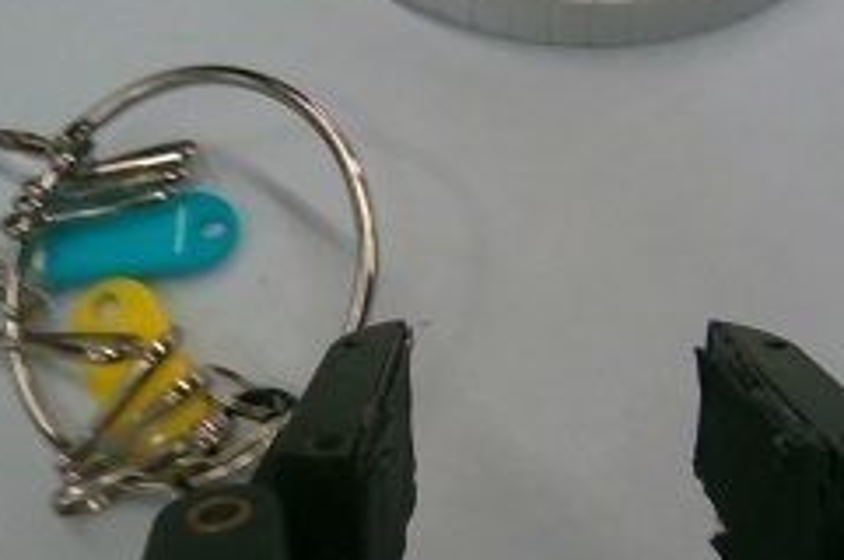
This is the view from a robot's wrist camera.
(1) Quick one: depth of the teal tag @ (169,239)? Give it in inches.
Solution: It's 6.7 inches away.
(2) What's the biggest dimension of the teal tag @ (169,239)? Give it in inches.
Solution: I'd say 1.8 inches.
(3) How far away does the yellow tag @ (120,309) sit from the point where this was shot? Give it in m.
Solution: Around 0.166 meters.
